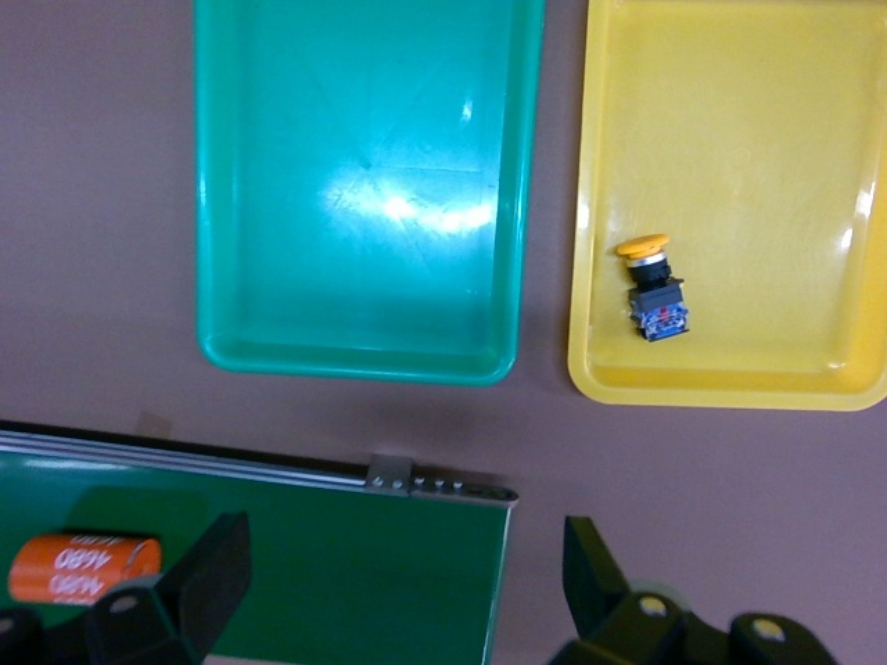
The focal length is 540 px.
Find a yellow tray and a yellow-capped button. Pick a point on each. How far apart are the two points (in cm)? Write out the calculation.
Yellow tray: at (735, 137), depth ≈ 41.8 cm
Yellow-capped button: at (645, 245), depth ≈ 39.8 cm
Gap in the image plane ≈ 11.8 cm
Depth gap = 41.8 − 39.8 = 2.0 cm
Straight-line distance = √(gap in the image plane² + depth gap²) = √(11.8² + 2.0²) = 12.0 cm
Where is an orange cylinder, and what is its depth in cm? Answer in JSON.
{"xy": [69, 568], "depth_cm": 37.6}
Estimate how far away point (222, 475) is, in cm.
39.2
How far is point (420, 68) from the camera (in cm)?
41.3
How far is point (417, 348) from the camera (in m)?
0.447
